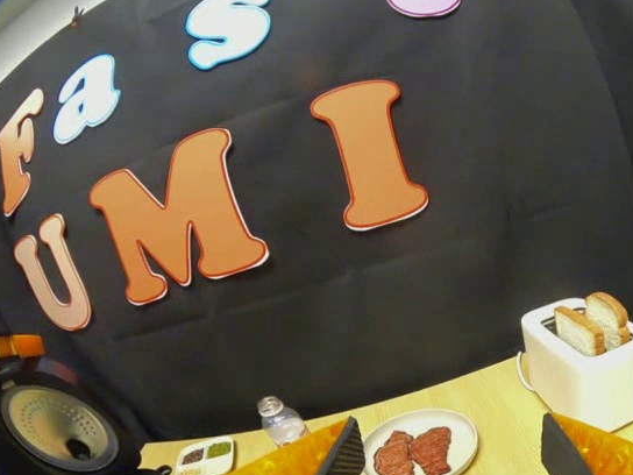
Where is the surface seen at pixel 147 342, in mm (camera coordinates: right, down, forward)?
(-407, 250, 766)

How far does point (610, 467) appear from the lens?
6.5 centimetres

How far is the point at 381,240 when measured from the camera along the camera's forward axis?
0.683 metres

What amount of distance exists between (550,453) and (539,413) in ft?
1.540

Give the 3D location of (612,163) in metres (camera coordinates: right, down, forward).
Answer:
(0.610, -0.197, 0.599)

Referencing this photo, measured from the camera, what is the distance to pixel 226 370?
75.5cm

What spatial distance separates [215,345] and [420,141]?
2.008 feet

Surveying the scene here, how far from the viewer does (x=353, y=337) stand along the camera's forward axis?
2.351 ft

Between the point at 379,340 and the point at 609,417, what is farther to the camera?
the point at 379,340

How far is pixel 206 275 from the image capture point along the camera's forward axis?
0.721m

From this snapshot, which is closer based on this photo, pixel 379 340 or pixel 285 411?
pixel 285 411

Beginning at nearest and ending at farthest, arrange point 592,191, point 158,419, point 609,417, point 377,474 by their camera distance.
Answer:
point 609,417 < point 377,474 < point 592,191 < point 158,419

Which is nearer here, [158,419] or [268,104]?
[268,104]

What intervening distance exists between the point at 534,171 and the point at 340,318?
50.5 centimetres

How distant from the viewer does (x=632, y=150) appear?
55.0 cm

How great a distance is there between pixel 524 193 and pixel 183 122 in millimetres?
692

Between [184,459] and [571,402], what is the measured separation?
0.787 m

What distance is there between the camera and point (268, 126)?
0.671 meters

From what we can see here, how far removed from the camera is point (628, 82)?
50.0cm

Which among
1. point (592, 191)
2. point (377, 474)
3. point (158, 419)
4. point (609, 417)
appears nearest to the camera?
point (609, 417)

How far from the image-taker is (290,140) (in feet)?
2.203

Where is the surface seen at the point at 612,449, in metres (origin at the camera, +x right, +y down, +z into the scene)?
(0.088, 0.080, 0.074)

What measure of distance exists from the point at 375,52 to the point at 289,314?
58.9cm
